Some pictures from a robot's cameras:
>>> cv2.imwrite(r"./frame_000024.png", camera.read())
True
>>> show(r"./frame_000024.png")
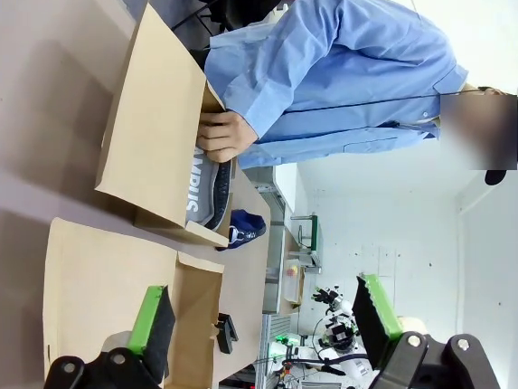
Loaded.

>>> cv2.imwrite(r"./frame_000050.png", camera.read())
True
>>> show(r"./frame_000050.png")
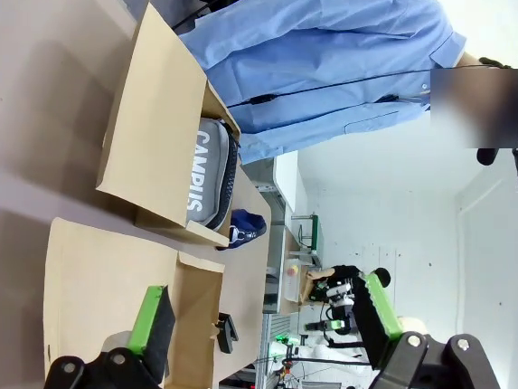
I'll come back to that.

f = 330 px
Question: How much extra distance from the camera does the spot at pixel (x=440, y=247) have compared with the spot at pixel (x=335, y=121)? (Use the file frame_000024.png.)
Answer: 2.86 m

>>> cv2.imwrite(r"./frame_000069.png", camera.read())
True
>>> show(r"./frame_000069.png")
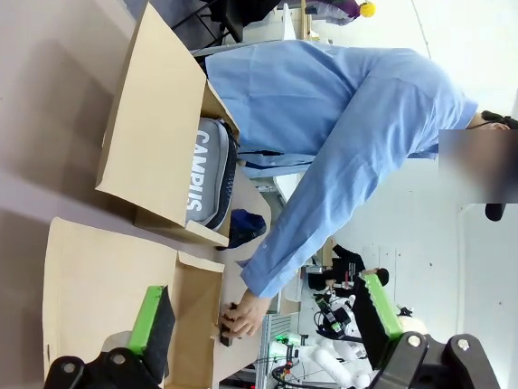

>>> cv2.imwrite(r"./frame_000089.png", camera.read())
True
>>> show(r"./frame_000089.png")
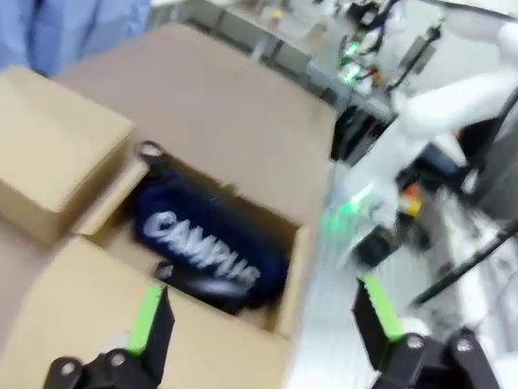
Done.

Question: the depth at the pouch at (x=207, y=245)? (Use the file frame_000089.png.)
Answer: 0.40 m

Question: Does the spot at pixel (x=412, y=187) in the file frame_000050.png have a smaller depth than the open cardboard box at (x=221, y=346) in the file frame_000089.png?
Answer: No

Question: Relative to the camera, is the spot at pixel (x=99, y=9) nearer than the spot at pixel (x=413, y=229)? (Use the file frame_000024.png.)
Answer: Yes

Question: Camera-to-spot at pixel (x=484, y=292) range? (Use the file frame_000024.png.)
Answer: 2.87 m

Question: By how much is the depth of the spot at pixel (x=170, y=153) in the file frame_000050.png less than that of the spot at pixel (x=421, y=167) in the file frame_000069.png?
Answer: 3.34 m

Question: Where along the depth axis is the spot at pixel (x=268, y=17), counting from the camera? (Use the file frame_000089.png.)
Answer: 1.83 m

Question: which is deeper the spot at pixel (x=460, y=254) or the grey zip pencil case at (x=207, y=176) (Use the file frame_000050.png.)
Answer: The spot at pixel (x=460, y=254)

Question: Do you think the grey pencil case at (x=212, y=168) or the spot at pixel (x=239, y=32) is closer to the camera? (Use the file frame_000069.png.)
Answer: The grey pencil case at (x=212, y=168)

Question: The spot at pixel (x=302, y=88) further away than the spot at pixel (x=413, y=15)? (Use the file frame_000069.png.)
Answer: No

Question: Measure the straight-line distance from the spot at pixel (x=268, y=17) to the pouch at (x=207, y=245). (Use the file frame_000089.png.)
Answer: 1.84 m

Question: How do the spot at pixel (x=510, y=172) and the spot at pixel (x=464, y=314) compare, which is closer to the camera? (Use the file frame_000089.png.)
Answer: The spot at pixel (x=464, y=314)

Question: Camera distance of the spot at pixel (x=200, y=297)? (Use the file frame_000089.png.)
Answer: 0.37 m

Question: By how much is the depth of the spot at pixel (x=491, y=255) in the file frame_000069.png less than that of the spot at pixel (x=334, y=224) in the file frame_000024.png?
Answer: 1.18 m

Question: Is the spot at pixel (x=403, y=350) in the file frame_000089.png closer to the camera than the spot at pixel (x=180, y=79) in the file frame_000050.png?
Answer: Yes

